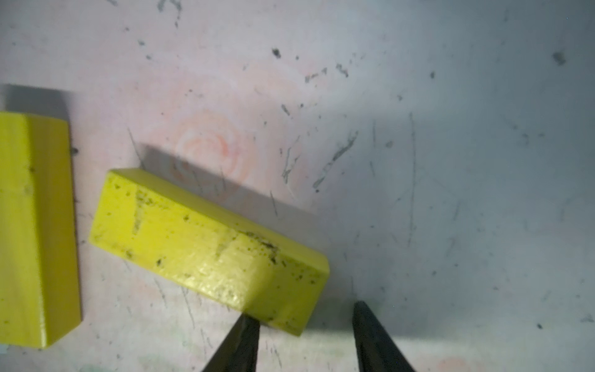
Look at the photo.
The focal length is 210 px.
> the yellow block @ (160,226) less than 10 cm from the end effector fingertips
yes
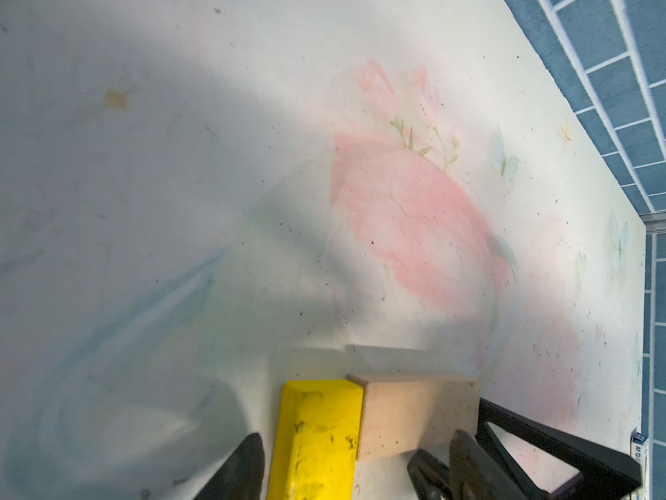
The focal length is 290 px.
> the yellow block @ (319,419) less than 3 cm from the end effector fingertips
yes
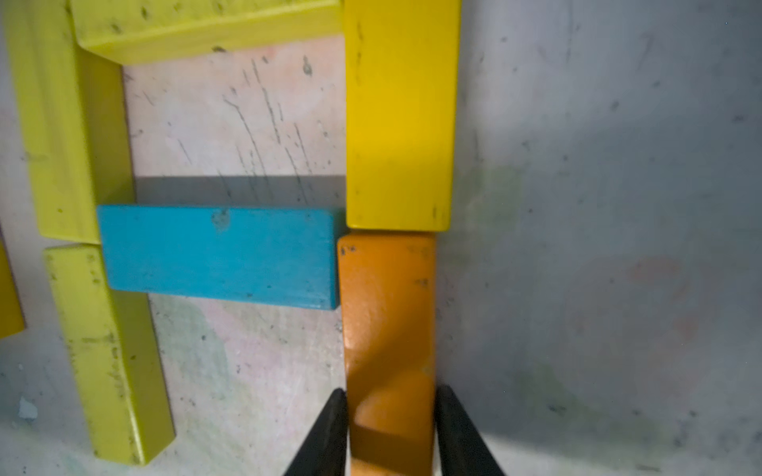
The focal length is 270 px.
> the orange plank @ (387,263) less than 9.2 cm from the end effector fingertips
yes
